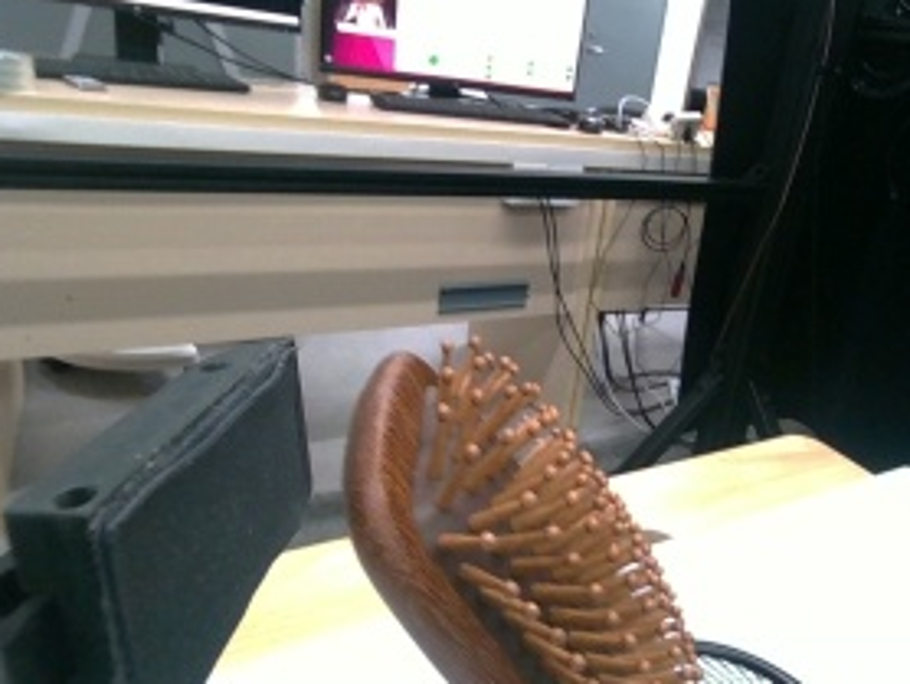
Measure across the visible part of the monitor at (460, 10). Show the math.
Real span ≈ 60.5 cm
Edge pixels: (321, 6), (582, 14)
Apparent span = √((582 − 321)² + (14 − 6)²) = 261 px
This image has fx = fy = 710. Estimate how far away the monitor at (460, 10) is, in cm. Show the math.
Distance from the camera = focal length × real span / apparent span = 710 × 60.5 / 261 = 164.6 cm
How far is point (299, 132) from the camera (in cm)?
118.6
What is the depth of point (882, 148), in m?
1.375
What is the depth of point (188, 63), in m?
1.577
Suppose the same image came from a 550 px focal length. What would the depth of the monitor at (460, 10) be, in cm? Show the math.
Distance from the camera = focal length × real span / apparent span = 550 × 60.5 / 261 = 127.5 cm
